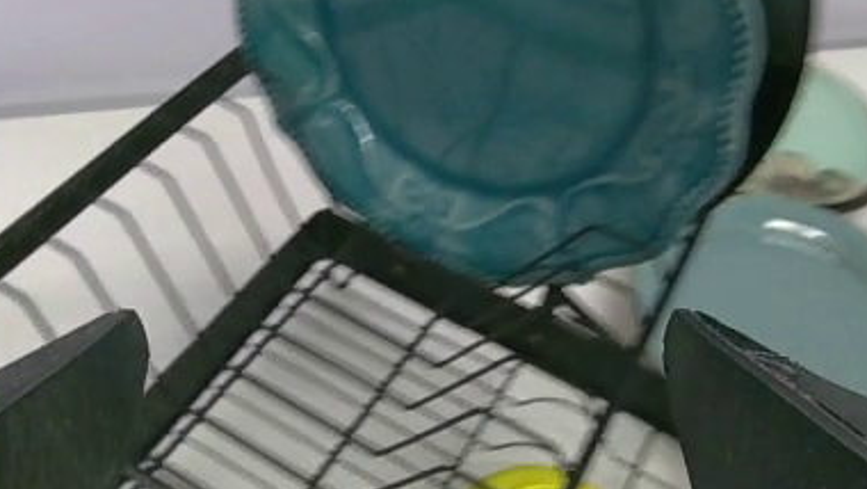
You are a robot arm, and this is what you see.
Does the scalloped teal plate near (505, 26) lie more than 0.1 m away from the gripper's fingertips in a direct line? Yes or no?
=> yes
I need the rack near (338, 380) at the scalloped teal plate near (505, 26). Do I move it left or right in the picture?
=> right
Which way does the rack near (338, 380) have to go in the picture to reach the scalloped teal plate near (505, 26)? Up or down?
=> up
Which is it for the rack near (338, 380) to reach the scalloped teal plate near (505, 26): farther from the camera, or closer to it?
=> closer
